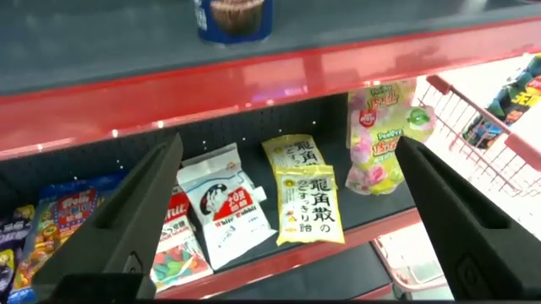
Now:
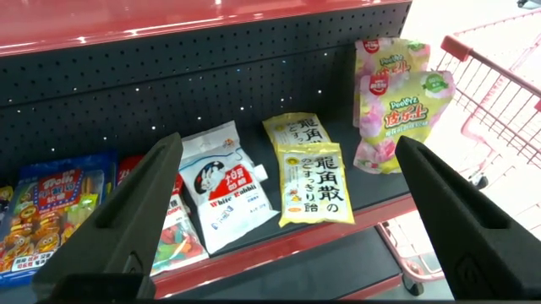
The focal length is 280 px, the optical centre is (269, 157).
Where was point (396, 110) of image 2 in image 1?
[383, 140]
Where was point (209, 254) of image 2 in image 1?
[213, 270]
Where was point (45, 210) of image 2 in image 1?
[64, 229]
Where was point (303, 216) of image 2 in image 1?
[299, 236]
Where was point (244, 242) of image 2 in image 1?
[246, 259]
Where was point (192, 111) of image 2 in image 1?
[197, 135]
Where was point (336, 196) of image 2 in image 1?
[328, 217]
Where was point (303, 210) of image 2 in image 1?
[299, 230]
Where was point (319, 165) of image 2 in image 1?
[314, 187]
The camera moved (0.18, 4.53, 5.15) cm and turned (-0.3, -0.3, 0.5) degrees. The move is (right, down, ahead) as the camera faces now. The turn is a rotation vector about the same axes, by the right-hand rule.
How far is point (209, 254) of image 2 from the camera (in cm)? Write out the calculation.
In image 1: (213, 270)
Lens distortion: small
Corrected for the turn = (213, 270) rotated by (0.3, 0.3, -0.5) degrees = (216, 269)
Disparity in y = 269 - 254 = 15 px
Pixels from centre = 269 - 157 = 112 px
Depth = (focal length * move down - pixels from centre * move ahead) / disparity = (280 * 4.53 - 112 * 5.15) / 15 = (1268.4 - 576.8) / 15 = 691.6 / 15 = 46.1 cm
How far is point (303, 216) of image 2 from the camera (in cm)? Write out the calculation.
In image 1: (299, 236)
Lens distortion: small
Corrected for the turn = (299, 236) rotated by (0.3, 0.3, -0.5) degrees = (301, 234)
Disparity in y = 234 - 216 = 18 px
Pixels from centre = 234 - 157 = 77 px
Depth = (focal length * move down - pixels from centre * move ahead) / disparity = (280 * 4.53 - 77 * 5.15) / 18 = (1268.4 - 396.55) / 18 = 871.85 / 18 = 48.4 cm
